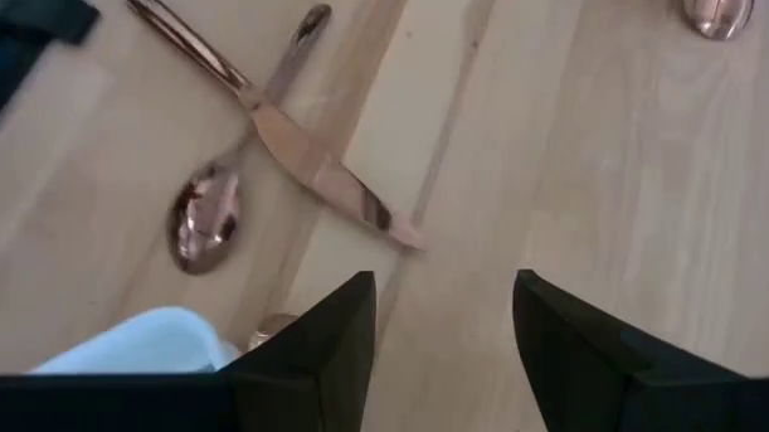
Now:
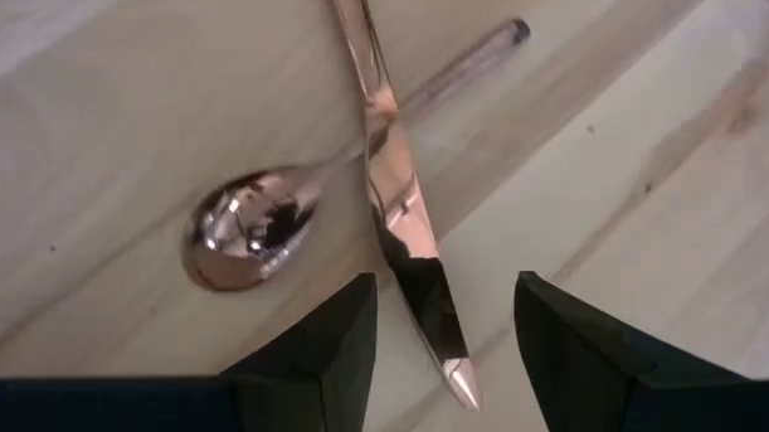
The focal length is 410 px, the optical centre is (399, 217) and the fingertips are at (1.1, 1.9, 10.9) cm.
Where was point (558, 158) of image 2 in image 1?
[396, 65]
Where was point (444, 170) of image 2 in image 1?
[321, 118]
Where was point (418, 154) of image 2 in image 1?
[296, 117]
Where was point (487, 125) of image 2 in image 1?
[335, 73]
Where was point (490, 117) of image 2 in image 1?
[333, 68]
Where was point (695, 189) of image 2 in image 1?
[511, 26]
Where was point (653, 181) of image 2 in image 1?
[477, 37]
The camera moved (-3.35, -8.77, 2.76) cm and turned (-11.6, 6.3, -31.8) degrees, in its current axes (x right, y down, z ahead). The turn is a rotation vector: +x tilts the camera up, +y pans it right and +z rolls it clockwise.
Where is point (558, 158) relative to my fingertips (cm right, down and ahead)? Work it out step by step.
Match in image 1: (396, 65)
Lens distortion: small
With the camera's turn undone = (396, 65) rotated by (11.6, -6.3, 31.8) degrees = (463, -22)
Shift in y = -22 - 158 = -180 px
Pixels from centre = -22 - 217 = -239 px
Depth = (focal length × move down - pixels from centre × move ahead) / shift = (410 × (-8.77) - (-239) × 2.76) / (-180) = (-3595.7 - (-659.64)) / (-180) = -2936.06 / (-180) = 16.3 cm
Right of the camera = (x - centre x) × depth / focal length = (558 - 399) × 16.3 / 410 = 6.3 cm
Down from the camera = (y - centre y) × depth / focal length = (158 - 217) × 16.3 / 410 = -2.3 cm
Offset = (right, down, depth) - fingertips = (6.3, -2.3, 16.3) - (1.1, 1.9, 10.9) = (5.2, -4.2, 5.4) cm
Between the fingers? no
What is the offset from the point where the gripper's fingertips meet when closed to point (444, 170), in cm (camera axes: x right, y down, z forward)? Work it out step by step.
Match in image 1: (321, 118)
Lens distortion: small
With the camera's turn undone = (321, 118) rotated by (11.6, -6.3, 31.8) degrees = (362, -18)
Shift in y = -18 - 170 = -188 px
Pixels from centre = -18 - 217 = -235 px
Depth = (focal length × move down - pixels from centre × move ahead) / shift = (410 × (-8.77) - (-235) × 2.76) / (-188) = (-3595.7 - (-648.6)) / (-188) = -2947.1 / (-188) = 15.7 cm
Right of the camera = (x - centre x) × depth / focal length = (444 - 399) × 15.7 / 410 = 1.7 cm
Down from the camera = (y - centre y) × depth / focal length = (170 - 217) × 15.7 / 410 = -1.8 cm
Offset = (right, down, depth) - fingertips = (1.7, -1.8, 15.7) - (1.1, 1.9, 10.9) = (0.6, -3.7, 4.8) cm
Between the fingers? no
